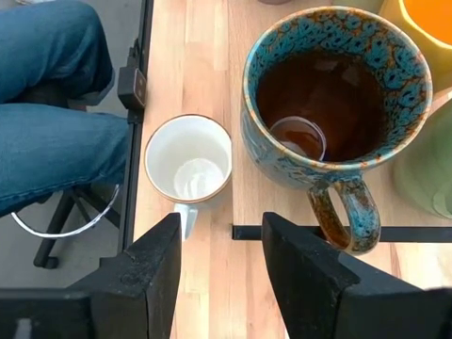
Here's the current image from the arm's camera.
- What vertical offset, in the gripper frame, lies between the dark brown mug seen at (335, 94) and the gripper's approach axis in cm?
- 3.0 cm up.
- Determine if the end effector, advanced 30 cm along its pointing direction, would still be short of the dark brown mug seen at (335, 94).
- No.
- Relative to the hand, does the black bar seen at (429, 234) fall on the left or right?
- Right.
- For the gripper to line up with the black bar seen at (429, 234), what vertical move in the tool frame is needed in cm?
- 6.6 cm down.
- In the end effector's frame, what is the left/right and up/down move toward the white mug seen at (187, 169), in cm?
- 2.0 cm left and 5.4 cm down.
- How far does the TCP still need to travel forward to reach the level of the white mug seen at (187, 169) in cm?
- 19.8 cm.
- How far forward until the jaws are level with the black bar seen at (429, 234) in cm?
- 9.5 cm.
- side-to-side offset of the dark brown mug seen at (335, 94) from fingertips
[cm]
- 9.2 cm right.
